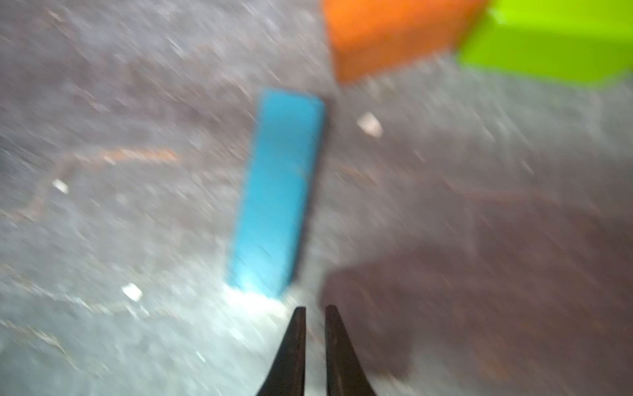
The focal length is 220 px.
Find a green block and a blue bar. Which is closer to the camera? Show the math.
Green block: at (563, 40), depth: about 8.3 cm
Blue bar: at (291, 116), depth: about 10.4 cm
Compare the depths: 8.3 < 10.4
Closer: green block
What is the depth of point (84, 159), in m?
0.138
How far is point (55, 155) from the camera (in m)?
0.141
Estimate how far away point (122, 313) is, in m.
0.128
